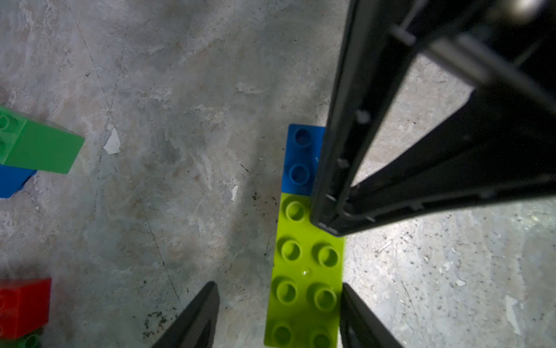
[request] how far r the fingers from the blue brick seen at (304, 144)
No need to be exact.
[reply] 7 cm
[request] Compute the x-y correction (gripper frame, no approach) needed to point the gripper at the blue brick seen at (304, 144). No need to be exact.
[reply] right 1 cm / up 6 cm
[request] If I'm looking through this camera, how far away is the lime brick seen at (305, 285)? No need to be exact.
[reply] 8 cm
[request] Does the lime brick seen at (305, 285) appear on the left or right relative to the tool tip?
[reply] right
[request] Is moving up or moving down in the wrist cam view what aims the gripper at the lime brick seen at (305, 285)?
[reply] up
